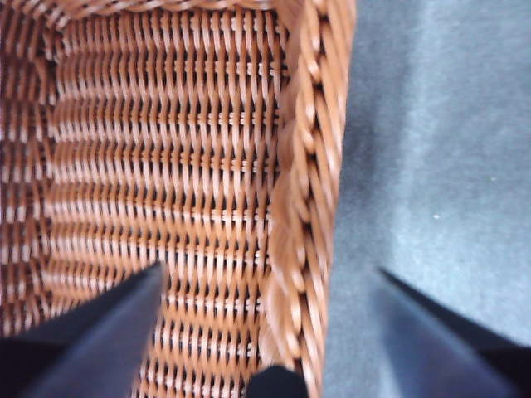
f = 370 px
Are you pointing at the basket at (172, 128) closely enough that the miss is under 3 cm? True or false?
False
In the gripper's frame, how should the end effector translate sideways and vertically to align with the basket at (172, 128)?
5.0 cm to the left, 3.7 cm up
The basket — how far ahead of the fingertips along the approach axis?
Approximately 7.2 cm
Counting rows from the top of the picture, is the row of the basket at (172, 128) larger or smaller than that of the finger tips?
Smaller
